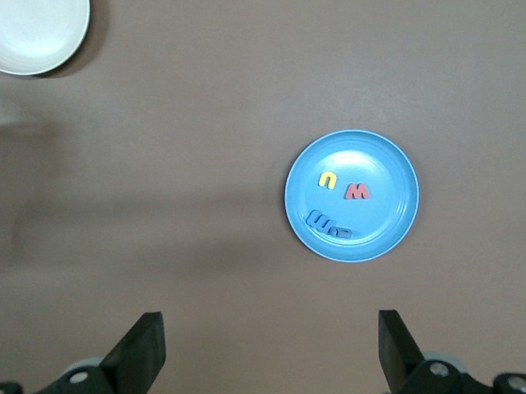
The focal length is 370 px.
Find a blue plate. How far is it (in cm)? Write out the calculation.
Pixel: (352, 194)
Edge pixels: (285, 196), (418, 196)
Size in pixels = 418 − 285 = 133 px
Actual size ≈ 19.6 cm
Depth = focal length × actual size ÷ size in pixels = 370 × 19.6 ÷ 133 = 54.5 cm
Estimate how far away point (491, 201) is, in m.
0.559
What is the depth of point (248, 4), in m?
0.527
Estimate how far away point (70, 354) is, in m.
0.585
